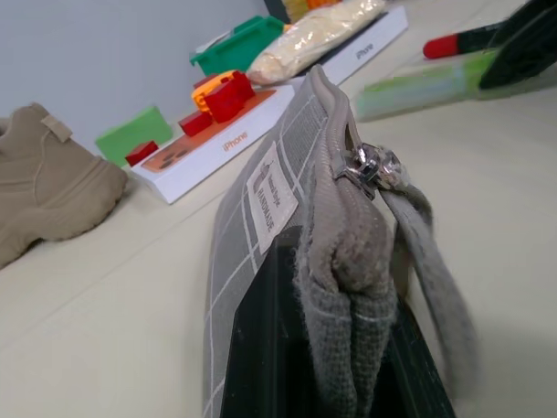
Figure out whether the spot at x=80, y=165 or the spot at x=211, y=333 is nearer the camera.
The spot at x=211, y=333
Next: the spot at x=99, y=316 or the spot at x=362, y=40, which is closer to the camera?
The spot at x=99, y=316
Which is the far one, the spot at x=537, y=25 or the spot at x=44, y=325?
The spot at x=44, y=325
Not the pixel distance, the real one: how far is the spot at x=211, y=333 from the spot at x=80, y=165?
Roughly 29.2 cm
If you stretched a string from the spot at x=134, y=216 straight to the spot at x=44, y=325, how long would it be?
Roughly 13.1 cm
